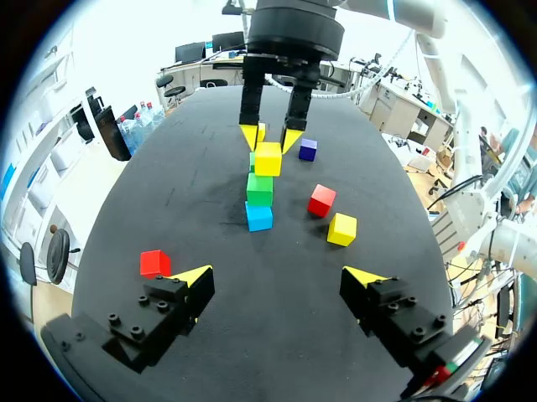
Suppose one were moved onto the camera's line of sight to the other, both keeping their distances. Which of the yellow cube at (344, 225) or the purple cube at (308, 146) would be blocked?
the purple cube

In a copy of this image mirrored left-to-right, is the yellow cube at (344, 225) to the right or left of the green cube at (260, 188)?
left

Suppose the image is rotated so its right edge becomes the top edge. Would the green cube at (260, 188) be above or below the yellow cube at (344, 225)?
below

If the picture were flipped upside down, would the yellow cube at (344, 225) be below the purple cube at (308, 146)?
no

